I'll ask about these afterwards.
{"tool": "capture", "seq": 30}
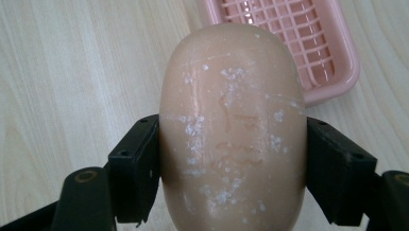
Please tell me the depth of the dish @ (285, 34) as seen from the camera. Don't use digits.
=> Sixteen centimetres.
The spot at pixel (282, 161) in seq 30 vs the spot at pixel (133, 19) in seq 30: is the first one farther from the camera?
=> No.
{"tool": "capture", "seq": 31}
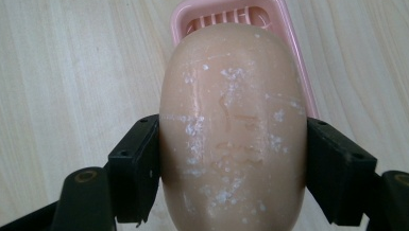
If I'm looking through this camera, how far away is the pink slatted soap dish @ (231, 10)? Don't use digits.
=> Sixteen centimetres.
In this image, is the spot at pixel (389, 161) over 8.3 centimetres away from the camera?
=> Yes.
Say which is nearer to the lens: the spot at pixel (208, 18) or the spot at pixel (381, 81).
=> The spot at pixel (208, 18).
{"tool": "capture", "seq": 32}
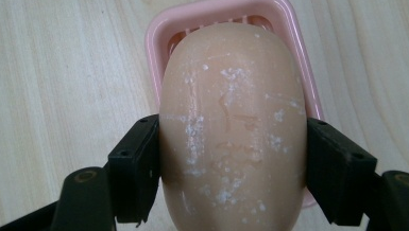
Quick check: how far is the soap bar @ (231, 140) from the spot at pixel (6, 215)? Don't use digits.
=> Eighteen centimetres.
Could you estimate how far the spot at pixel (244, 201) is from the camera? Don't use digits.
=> Seven centimetres.
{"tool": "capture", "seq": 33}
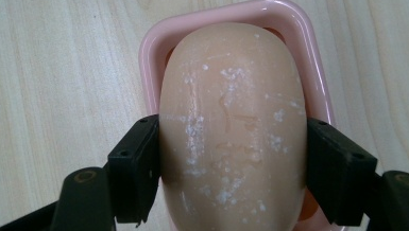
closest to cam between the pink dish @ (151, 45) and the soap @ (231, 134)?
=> The soap.
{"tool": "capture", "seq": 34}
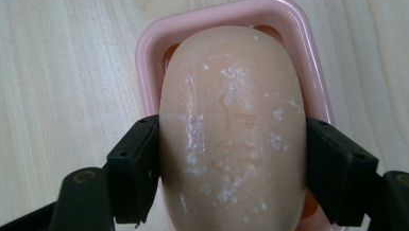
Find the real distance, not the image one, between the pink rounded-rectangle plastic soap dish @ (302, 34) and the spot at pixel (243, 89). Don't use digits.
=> Six centimetres.
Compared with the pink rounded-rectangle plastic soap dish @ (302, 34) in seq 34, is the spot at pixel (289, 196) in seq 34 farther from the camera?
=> No.
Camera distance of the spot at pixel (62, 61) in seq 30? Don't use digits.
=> Eighteen centimetres.
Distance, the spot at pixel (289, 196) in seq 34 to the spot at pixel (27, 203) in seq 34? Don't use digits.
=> Sixteen centimetres.
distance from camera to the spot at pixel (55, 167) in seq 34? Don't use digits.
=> Fourteen centimetres.
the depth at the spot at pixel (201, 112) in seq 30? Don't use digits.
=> Seven centimetres.
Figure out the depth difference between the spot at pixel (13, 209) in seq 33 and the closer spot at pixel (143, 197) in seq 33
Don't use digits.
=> Seven centimetres.
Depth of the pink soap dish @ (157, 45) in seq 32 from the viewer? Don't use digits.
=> Thirteen centimetres.
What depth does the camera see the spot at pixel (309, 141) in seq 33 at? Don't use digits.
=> Eight centimetres.
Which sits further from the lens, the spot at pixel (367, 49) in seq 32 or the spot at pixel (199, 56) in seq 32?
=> The spot at pixel (367, 49) in seq 32.
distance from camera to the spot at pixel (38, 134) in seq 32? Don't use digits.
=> Sixteen centimetres.
